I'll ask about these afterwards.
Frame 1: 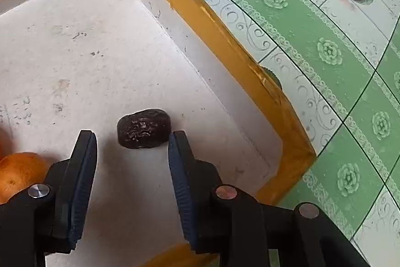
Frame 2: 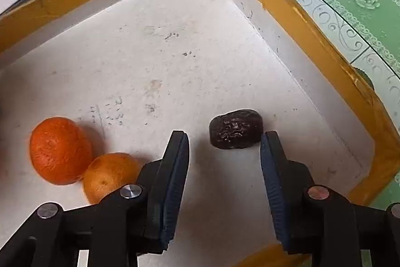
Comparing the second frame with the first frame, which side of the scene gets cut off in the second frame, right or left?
right
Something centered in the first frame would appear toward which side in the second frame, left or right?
right
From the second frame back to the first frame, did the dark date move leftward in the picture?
yes
